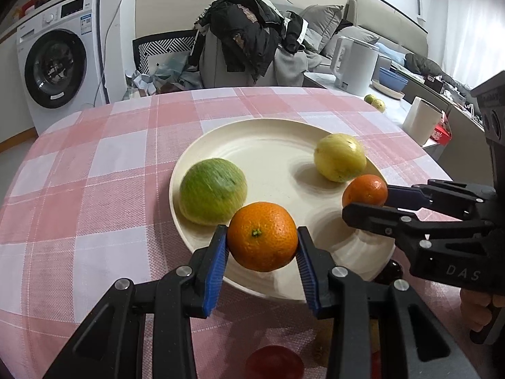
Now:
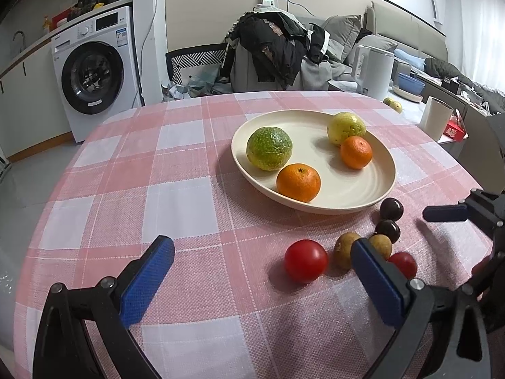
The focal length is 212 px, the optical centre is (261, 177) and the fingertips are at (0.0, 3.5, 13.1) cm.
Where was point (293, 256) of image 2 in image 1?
[254, 374]
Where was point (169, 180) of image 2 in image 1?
[98, 230]
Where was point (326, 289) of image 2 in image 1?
out of view
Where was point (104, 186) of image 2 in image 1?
[34, 230]
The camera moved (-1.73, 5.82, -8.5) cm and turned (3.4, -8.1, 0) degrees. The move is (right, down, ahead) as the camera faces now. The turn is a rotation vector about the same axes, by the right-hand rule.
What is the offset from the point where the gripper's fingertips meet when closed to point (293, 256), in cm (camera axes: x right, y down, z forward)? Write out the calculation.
Same point in image 1: (254, 374)
Lens distortion: too large to triangulate
Depth by eye ~ 16.2 cm
Right of the camera ~ 2.5 cm
Down from the camera ~ 6.4 cm
Offset = (right, down, depth) - fingertips = (2.5, 6.4, 16.2) - (0.0, 3.5, 13.1) = (2.5, 2.9, 3.1) cm
Between the fingers? no
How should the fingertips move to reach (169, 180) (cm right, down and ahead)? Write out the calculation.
Same point in image 1: (98, 230)
Lens distortion: too large to triangulate
Depth by eye ~ 26.3 cm
Right of the camera ~ -12.3 cm
Down from the camera ~ 0.5 cm
Offset = (right, down, depth) - fingertips = (-12.3, 0.5, 26.3) - (0.0, 3.5, 13.1) = (-12.3, -3.0, 13.2) cm
Between the fingers? no
